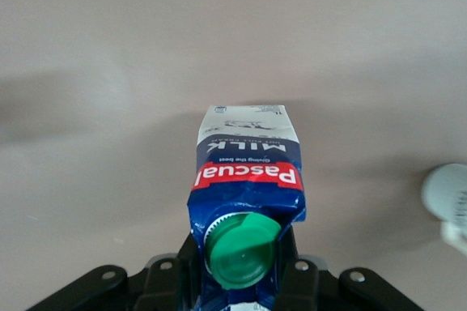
Does the green cap measure wider than 0.6 inches across? Return a boolean. Answer: True
Looking at this photo, what's the depth of the milk? Round it. Answer: 6 inches.
